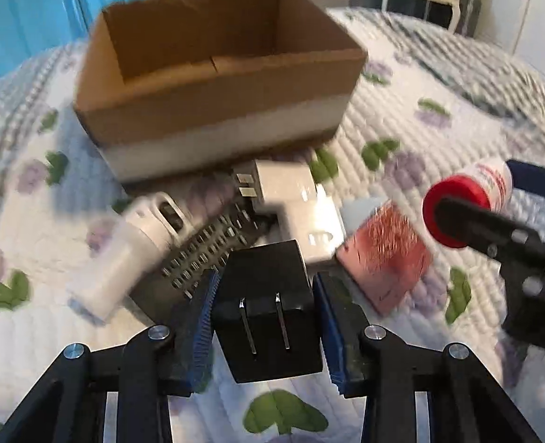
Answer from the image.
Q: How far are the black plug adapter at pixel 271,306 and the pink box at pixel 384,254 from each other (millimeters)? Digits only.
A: 146
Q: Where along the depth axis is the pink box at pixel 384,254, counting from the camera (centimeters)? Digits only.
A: 21.2
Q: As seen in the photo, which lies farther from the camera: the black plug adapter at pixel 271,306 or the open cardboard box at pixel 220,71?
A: open cardboard box
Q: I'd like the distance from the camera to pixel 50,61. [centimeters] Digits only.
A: 32.6
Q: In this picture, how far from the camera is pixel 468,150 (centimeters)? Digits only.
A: 25.2
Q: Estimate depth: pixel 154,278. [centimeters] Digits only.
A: 19.0
